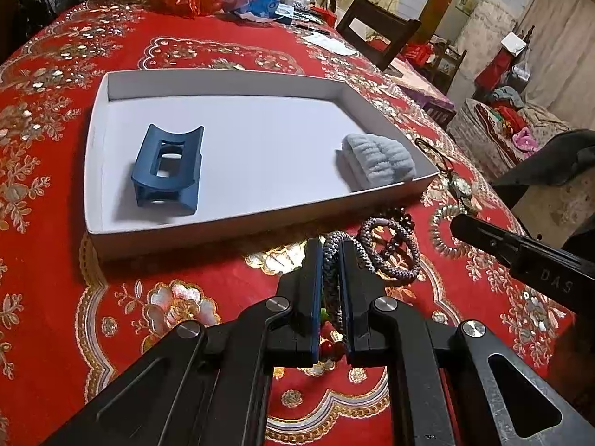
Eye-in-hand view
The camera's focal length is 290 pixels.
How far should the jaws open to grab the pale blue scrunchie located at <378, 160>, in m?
0.062
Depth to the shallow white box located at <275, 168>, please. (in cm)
26.4
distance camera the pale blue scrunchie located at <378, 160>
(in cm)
27.5
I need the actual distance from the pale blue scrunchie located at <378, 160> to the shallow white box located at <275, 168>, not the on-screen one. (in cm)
9.9
